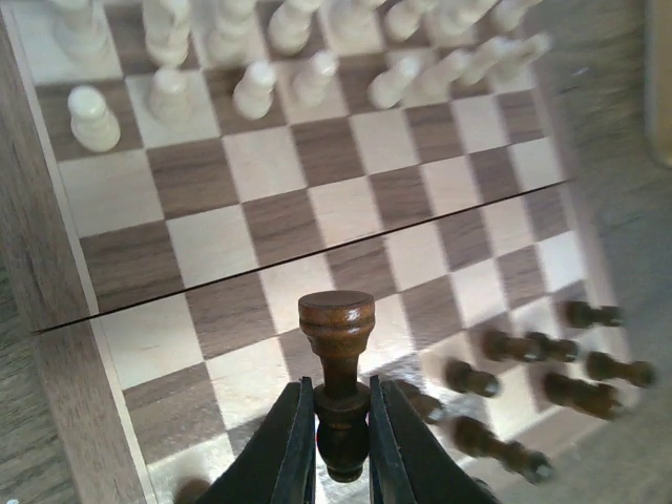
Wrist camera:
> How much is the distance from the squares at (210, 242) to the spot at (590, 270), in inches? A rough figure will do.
My estimate is 9 inches.
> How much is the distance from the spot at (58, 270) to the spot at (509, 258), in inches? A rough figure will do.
My estimate is 8 inches.
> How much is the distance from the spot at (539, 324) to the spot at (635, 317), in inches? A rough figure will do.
My estimate is 5 inches.
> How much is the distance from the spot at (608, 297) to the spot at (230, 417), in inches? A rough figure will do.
My estimate is 9 inches.
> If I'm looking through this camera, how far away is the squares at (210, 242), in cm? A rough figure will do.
I'd estimate 17 centimetres.
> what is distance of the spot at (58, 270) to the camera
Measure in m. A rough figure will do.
It's roughly 0.15 metres from the lens.
